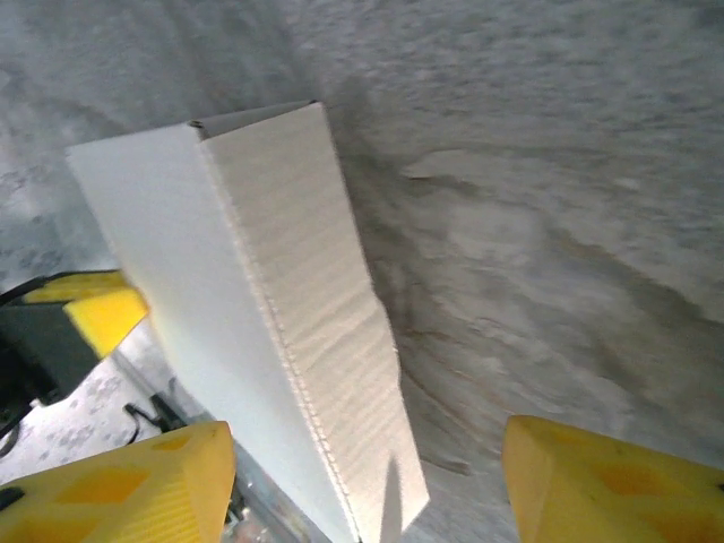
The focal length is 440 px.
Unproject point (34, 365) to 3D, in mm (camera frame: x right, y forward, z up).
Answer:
(-188, 249, -54)

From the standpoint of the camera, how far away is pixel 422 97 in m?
0.100

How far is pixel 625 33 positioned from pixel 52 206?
0.643 meters

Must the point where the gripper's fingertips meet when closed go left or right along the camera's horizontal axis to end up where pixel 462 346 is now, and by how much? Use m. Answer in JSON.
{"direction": "right", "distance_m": 0.027}

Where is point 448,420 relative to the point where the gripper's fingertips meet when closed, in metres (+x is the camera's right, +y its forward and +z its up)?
(0.026, 0.049, -0.013)

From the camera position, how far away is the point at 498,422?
0.126 metres

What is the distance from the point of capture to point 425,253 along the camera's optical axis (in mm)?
119

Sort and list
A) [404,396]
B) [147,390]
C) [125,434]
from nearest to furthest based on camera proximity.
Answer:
1. [404,396]
2. [147,390]
3. [125,434]

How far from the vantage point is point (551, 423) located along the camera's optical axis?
8.5cm

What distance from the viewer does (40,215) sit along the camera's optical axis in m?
0.615

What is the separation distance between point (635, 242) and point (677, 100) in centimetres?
2.5

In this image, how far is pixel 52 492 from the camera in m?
0.064

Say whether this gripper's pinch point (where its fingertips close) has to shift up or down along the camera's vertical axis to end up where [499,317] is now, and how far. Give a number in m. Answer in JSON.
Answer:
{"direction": "up", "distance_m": 0.024}

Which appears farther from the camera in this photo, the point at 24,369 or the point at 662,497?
the point at 24,369

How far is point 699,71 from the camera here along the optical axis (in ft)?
0.211

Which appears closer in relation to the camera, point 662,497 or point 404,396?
point 662,497

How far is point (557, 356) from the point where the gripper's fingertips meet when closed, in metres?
0.048

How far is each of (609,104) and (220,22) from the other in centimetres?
12.4

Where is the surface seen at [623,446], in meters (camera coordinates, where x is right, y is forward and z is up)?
(0.044, 0.074, -0.030)

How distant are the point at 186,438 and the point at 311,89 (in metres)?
0.095

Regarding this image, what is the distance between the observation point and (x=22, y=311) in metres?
0.231

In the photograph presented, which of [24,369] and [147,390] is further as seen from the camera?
[147,390]

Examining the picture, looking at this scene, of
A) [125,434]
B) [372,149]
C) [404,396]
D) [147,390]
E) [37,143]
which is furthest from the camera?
[125,434]

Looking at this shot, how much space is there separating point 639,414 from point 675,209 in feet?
0.151

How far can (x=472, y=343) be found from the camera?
12.1 cm

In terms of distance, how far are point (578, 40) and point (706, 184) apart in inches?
1.23

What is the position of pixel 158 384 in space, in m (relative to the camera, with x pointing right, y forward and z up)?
(-0.244, 0.523, -0.134)
